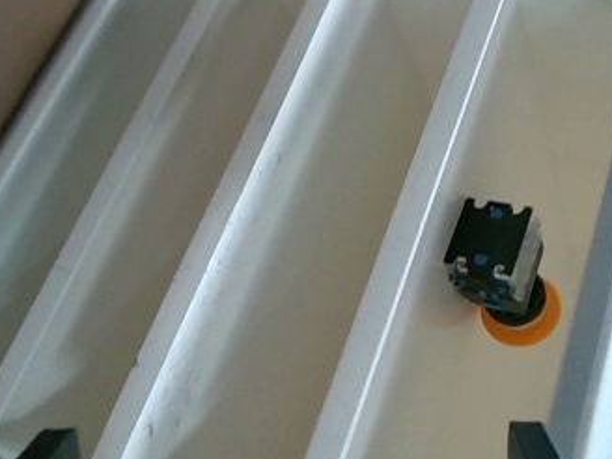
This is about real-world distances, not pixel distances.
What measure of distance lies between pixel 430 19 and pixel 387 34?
0.021 m

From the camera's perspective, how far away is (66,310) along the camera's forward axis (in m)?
0.295

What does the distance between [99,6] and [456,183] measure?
0.209 meters

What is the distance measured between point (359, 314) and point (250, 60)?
156 millimetres

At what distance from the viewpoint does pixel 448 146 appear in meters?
0.255

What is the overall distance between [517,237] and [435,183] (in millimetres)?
48

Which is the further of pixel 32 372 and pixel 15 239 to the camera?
pixel 15 239

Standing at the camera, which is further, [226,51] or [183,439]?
[226,51]

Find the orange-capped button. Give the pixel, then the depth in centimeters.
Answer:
[497, 267], 27.5 centimeters

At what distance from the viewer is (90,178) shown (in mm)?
364

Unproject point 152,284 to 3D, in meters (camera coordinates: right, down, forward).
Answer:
(-0.065, 0.023, 0.312)

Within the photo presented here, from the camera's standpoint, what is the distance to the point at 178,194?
32.0 cm

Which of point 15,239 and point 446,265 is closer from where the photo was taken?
point 446,265

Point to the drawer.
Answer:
(564, 84)

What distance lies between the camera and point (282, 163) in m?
0.285

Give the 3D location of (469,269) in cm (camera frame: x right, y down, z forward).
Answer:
(6.3, 1.5, 27.7)

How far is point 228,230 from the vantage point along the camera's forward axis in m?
0.263

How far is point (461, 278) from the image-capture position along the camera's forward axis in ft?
0.914

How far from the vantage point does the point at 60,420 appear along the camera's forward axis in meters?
0.292
